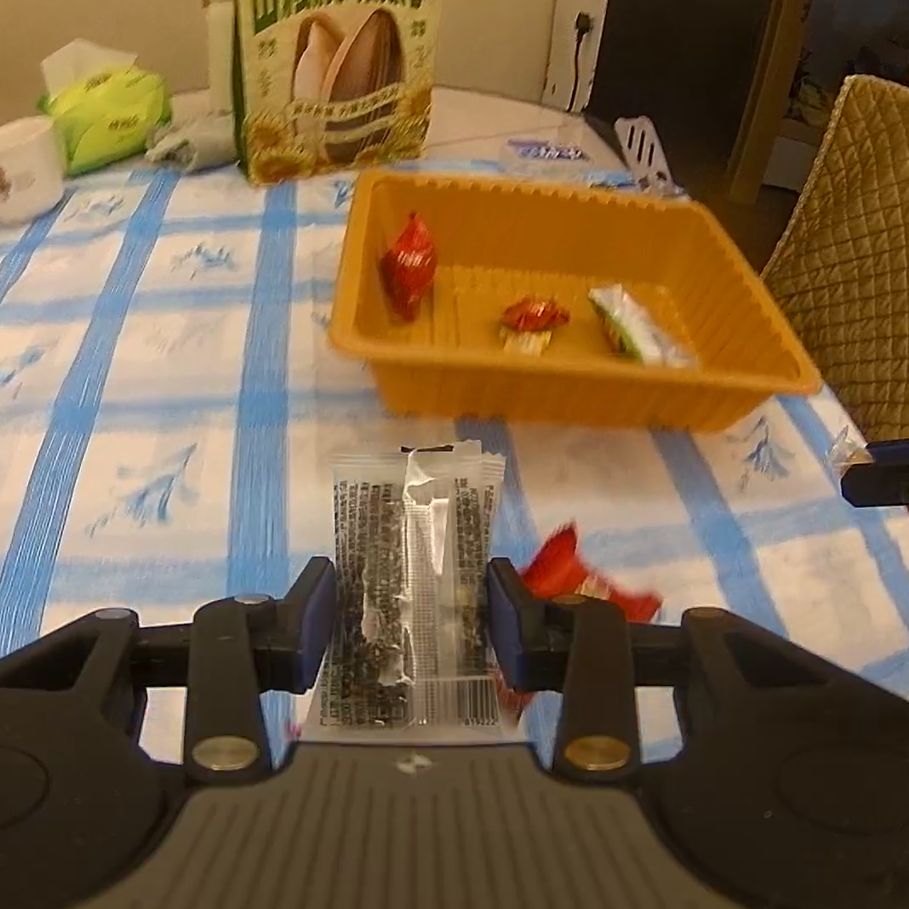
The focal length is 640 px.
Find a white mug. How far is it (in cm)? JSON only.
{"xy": [10, 172], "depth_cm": 46.0}
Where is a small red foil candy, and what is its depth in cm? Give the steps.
Location: (412, 260)
Edge pixels: (384, 255), (433, 277)
Size in the image = √((433 - 384)² + (277 - 255)²) = 54 px
Physical size ≈ 3.5 cm
Depth = focal length × physical size / size in the image = 640 × 3.5 / 54 = 41.5 cm
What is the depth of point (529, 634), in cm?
9.6
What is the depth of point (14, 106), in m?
1.080
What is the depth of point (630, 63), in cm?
85.6
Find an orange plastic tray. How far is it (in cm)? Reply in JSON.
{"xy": [511, 241], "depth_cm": 45.8}
